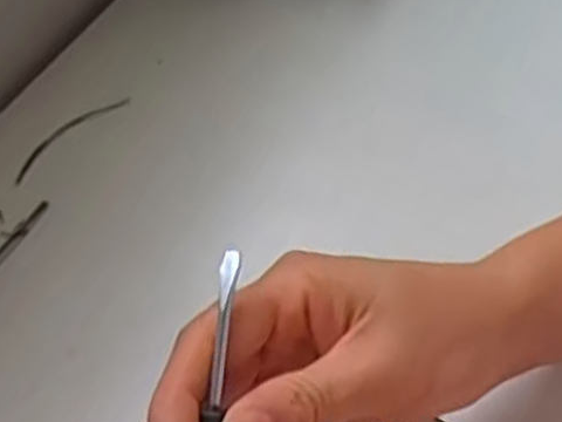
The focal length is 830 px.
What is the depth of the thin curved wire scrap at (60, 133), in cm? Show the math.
Edge pixels: (13, 183), (129, 97)
Actual size ≈ 8.4 cm
Size in the image = sqrt((129 - 13)^2 + (183 - 97)^2) = 144 px
Distance = focal length * actual size / size in the image = 830 * 8.4 / 144 = 48.4 cm
